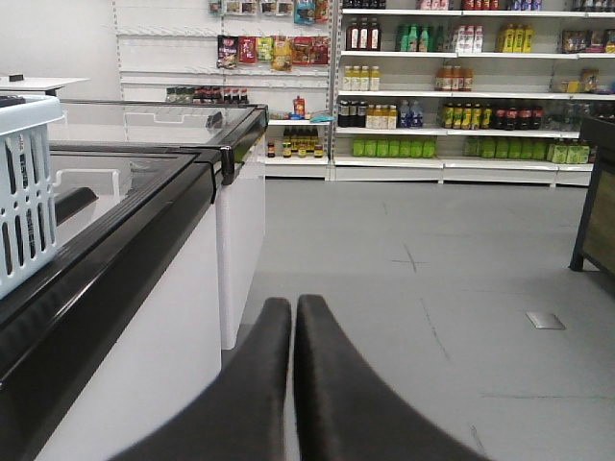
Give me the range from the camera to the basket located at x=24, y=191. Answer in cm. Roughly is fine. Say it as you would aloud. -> Thirty-nine centimetres.
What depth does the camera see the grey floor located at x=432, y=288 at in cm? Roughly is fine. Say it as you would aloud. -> Two hundred twenty centimetres.
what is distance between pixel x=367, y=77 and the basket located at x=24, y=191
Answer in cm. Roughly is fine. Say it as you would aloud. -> Three hundred sixty-three centimetres.
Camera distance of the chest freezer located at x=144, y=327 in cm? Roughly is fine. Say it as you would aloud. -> Fifty-seven centimetres.
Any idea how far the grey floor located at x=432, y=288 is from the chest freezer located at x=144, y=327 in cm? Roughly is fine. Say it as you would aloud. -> One hundred eighty-four centimetres.
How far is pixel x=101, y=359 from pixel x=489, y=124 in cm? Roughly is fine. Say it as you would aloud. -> Four hundred five centimetres.
